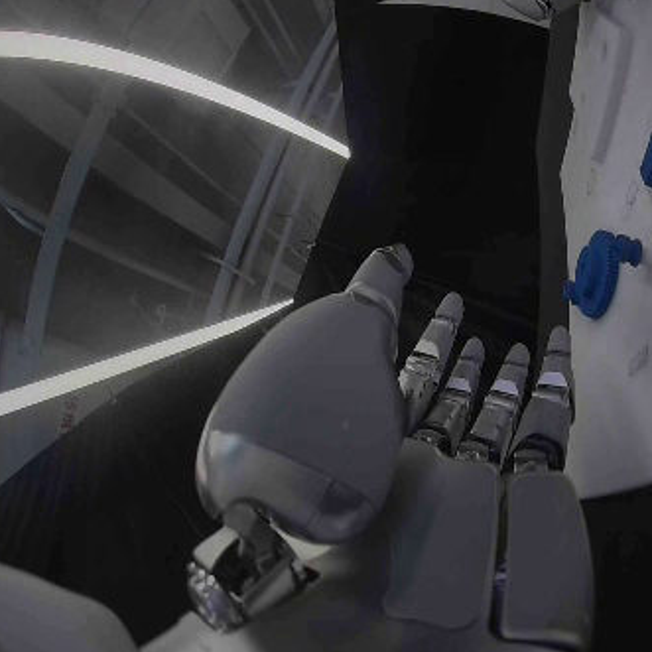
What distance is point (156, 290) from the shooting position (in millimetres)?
2145

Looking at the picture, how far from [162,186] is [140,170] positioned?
212 millimetres

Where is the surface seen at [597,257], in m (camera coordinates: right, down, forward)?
(0.194, -0.033, 0.127)

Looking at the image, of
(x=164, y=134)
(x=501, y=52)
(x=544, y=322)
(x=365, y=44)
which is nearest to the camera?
(x=544, y=322)

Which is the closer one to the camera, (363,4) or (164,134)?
(363,4)

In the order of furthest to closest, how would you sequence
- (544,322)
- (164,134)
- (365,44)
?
(164,134)
(365,44)
(544,322)

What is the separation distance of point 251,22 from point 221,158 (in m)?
1.188

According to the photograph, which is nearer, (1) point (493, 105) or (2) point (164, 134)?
(1) point (493, 105)

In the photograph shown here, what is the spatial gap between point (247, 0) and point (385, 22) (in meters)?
1.908

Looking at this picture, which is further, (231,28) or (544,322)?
(231,28)

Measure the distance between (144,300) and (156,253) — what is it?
35.5 cm

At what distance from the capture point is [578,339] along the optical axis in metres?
0.181

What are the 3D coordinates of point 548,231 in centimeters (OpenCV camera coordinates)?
(34.3, -10.8, 31.2)

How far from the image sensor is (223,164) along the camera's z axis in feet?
7.108

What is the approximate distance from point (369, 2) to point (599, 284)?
1439 millimetres

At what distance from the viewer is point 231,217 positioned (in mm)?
2376

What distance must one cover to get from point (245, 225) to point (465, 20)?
2114mm

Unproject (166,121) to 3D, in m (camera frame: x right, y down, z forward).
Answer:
(-1.351, -1.266, 1.728)

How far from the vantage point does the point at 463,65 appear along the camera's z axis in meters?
0.844

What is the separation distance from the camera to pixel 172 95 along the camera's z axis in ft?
5.501

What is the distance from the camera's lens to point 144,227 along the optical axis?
6.274 feet

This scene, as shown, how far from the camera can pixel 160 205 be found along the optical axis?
191.1 cm

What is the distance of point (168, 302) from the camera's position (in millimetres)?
2232
